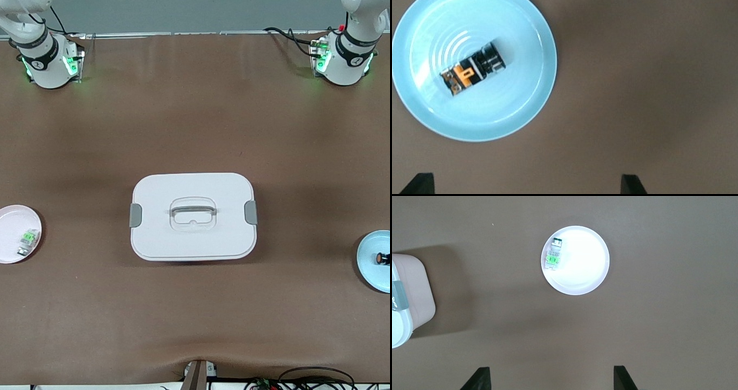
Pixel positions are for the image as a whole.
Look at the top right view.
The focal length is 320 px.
**Lateral offset, tool tip to the blue plate at pixel <522, 110>? Answer in millimeters. Format: JSON Count right as positive.**
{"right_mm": -21}

**Compute the up-down displacement of the switch at pixel <472, 70> from the gripper's pointing axis in the gripper frame. Answer in millimeters. Format: JSON Use signs: + is up.**
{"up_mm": 48}

**How far left/right must the TCP travel to sit in line with the switch at pixel <472, 70>? Answer in millimeters. Format: JSON Count right as positive.**
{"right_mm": -71}

**Distance the end effector must still advance to draw level with the switch at pixel <472, 70>? Answer in millimeters. Format: JSON**
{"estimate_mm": 182}

**Along the approach axis only, how far from the fingertips to the blue plate at pixel <522, 110>? Answer in millimeters. Format: JSON**
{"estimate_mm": 218}

